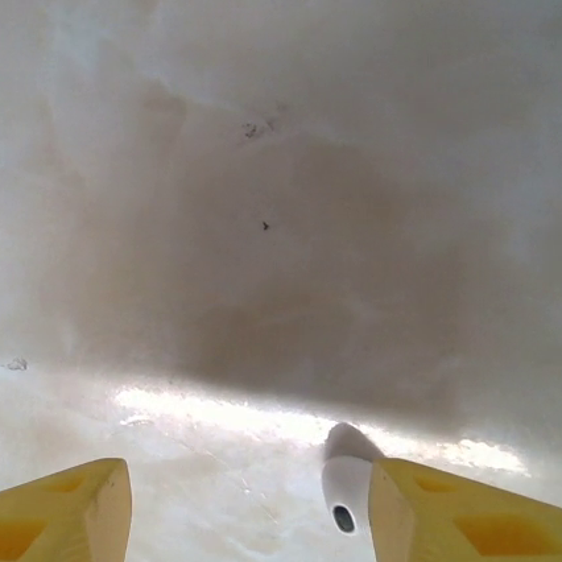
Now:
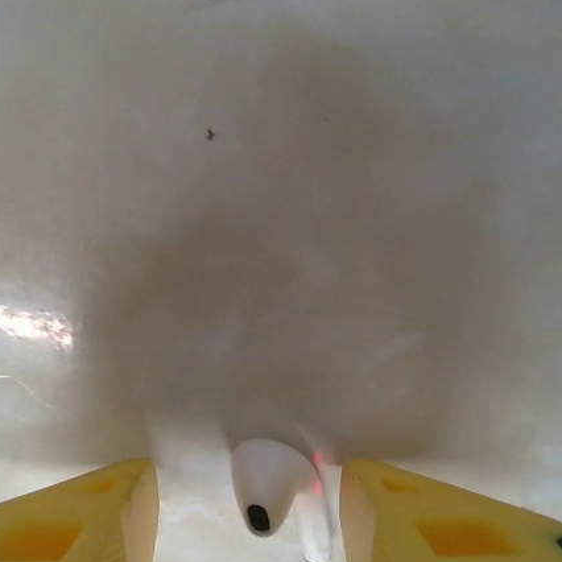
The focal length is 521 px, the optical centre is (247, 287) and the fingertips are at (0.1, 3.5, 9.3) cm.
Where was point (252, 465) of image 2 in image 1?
[339, 478]
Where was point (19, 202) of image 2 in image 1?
[142, 295]
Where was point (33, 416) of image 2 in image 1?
[169, 452]
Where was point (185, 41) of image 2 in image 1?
[238, 167]
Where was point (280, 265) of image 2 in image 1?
[333, 313]
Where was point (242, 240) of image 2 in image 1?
[300, 298]
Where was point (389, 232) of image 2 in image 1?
[416, 275]
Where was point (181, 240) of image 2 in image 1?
[256, 305]
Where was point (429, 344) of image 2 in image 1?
[473, 363]
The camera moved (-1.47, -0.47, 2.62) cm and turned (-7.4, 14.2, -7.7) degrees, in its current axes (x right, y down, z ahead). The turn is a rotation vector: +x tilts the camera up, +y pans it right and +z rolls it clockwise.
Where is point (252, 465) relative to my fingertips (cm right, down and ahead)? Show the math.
In image 1: (339, 478)
Lens distortion: small
Corrected for the turn = (339, 478) rotated by (7.4, -14.2, 7.7) degrees = (187, 405)
Shift in x = 187 - 252 = -65 px
Pixels from centre = 187 - 247 = -60 px
Depth = (focal length * move right - pixels from centre * move ahead) / shift = (521 * (-1.47) - (-60) * 2.62) / (-65) = (-765.87 - (-157.2)) / (-65) = -608.67 / (-65) = 9.4 cm
Right of the camera = (x - centre x) * depth / focal length = (252 - 247) * 9.4 / 521 = 0.1 cm
Down from the camera = (y - centre y) * depth / focal length = (465 - 287) * 9.4 / 521 = 3.2 cm
From the fingertips = (right, down, depth) - fingertips = (0.1, 3.2, 9.4) - (0.1, 3.5, 9.3) = (0.0, -0.3, 0.1) cm
Would closing now pinch that exact spot? yes
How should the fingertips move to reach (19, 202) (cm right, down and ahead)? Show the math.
In image 1: (142, 295)
Lens distortion: small, but the point shifts too little to triangulate reliably
Estimated depth ≈ 8.3 cm
Right of the camera = (x - centre x) * depth / focal length = (19 - 247) * 8.3 / 521 = -3.6 cm
Down from the camera = (y - centre y) * depth / focal length = (202 - 287) * 8.3 / 521 = -1.4 cm
From the fingertips = (right, down, depth) - fingertips = (-3.6, -1.4, 8.3) - (0.1, 3.5, 9.3) = (-3.7, -4.9, -1.0) cm
Would closing now pinch that exact spot? no
